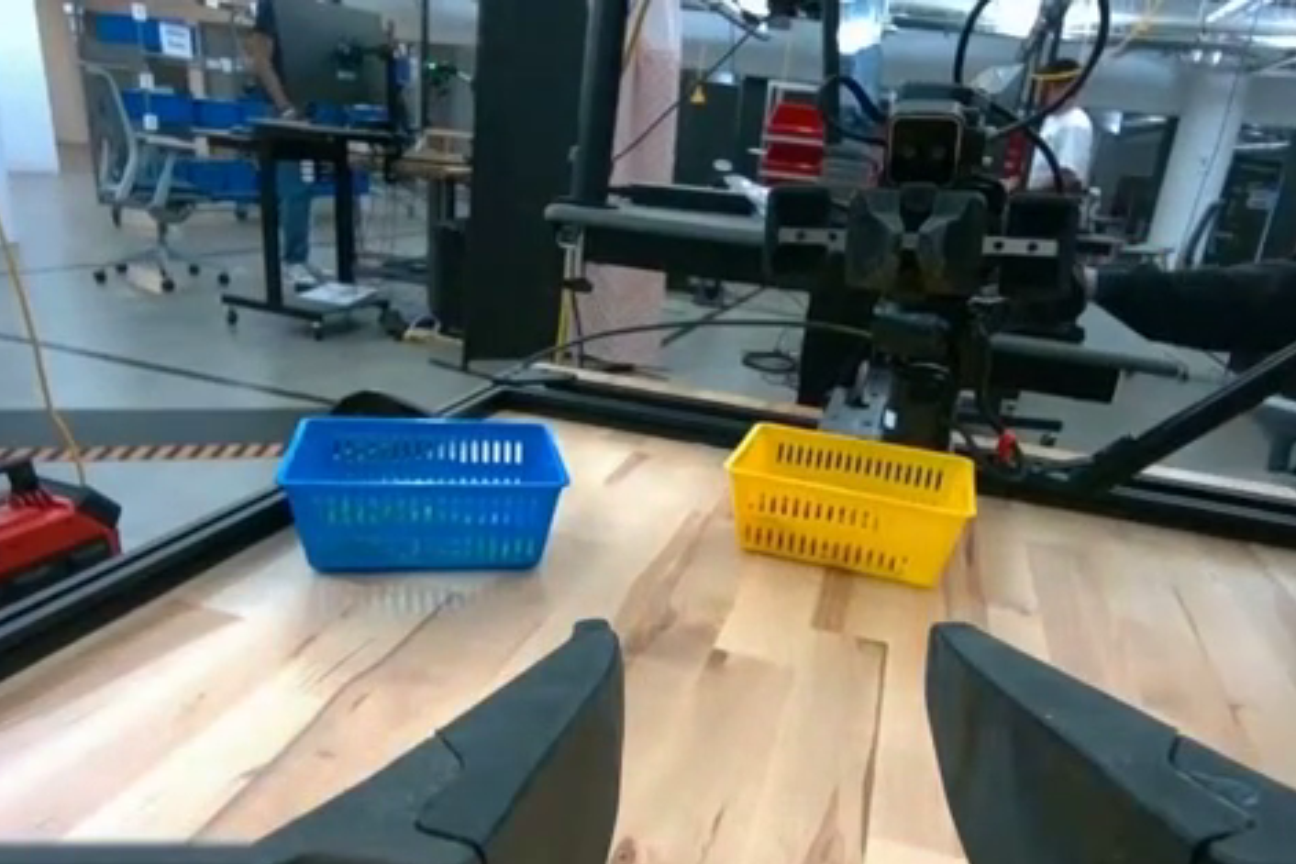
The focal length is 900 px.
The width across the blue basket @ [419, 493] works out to 138 millimetres.
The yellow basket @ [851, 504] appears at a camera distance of 534 millimetres.
